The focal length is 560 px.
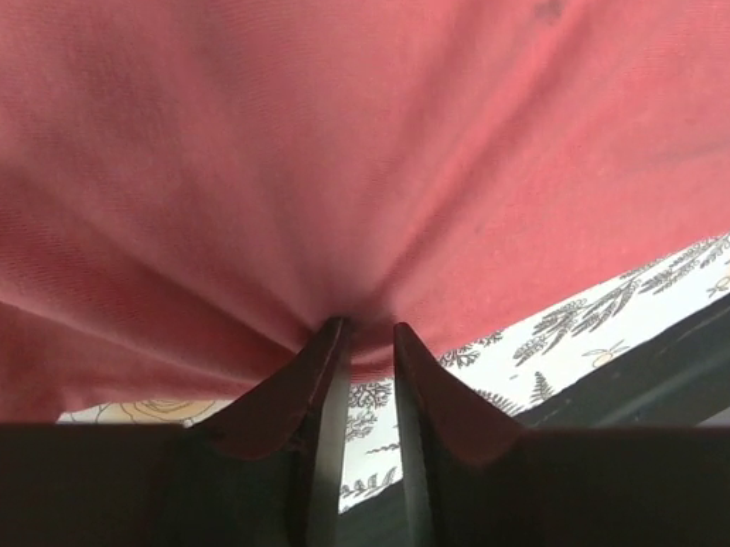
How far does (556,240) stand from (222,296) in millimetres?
91

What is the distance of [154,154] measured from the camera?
102mm

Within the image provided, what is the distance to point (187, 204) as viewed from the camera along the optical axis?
11.1cm

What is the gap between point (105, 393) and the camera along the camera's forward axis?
14.0cm

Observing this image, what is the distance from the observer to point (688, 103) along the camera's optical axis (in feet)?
0.439

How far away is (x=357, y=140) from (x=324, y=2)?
0.091 feet

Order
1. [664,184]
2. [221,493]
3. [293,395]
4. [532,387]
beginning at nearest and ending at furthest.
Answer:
[221,493], [293,395], [664,184], [532,387]

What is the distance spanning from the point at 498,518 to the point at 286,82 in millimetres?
84

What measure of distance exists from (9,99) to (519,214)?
0.370ft

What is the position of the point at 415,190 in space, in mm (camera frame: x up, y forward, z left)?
(19, 126, -11)

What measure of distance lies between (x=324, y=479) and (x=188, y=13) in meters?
0.079

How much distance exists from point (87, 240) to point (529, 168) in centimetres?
9.9

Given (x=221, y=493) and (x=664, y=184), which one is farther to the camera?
(x=664, y=184)

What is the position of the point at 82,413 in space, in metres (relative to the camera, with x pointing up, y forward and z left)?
(-0.036, 0.143, 0.073)

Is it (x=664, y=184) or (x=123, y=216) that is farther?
(x=664, y=184)

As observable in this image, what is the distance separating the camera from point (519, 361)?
7.62 inches

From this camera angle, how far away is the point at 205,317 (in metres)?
0.132

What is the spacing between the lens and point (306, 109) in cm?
10.6

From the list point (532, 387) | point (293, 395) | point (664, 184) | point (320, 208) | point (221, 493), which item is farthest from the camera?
point (532, 387)

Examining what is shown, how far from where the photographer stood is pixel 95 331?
0.121 m

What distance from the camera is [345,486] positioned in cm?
21.6

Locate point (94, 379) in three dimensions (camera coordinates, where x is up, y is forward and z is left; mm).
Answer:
(-26, 136, 66)

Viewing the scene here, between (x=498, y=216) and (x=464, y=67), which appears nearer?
(x=464, y=67)
